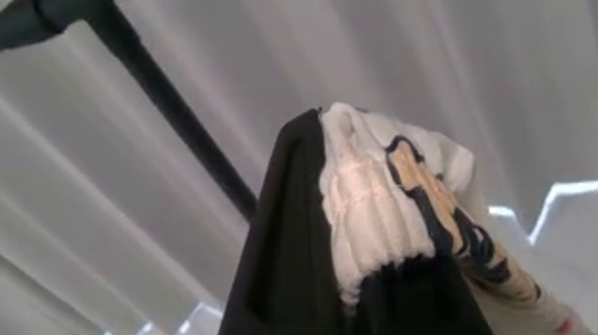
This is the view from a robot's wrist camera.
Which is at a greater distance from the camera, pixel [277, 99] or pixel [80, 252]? Pixel [80, 252].
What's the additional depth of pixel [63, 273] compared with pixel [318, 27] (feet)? 1.4 ft.
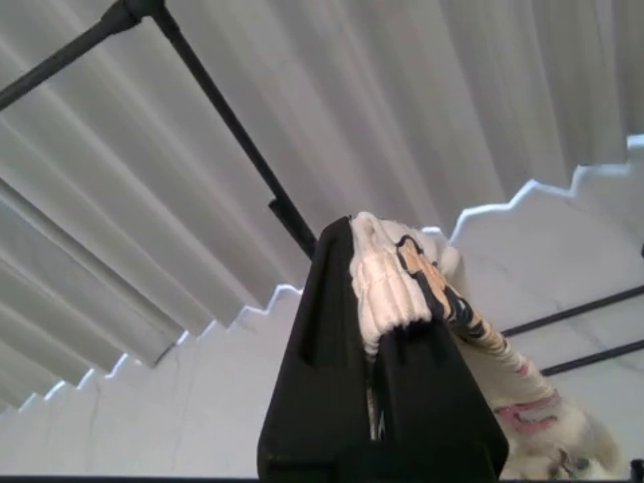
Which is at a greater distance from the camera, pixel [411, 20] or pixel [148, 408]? Pixel [148, 408].
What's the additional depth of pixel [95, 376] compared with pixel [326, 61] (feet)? 2.5 ft.
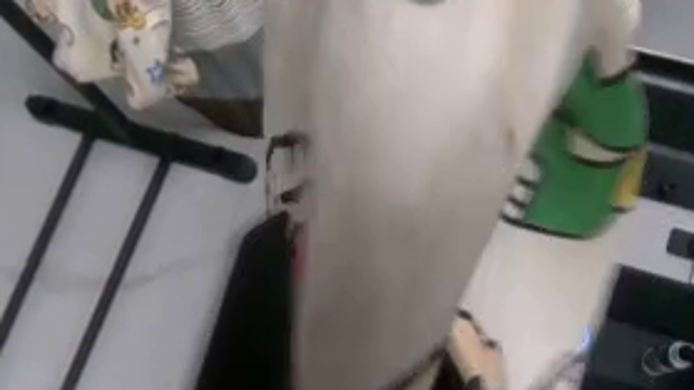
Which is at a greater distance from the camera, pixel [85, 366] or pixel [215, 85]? Pixel [85, 366].
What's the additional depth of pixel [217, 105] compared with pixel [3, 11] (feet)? 0.9 ft.
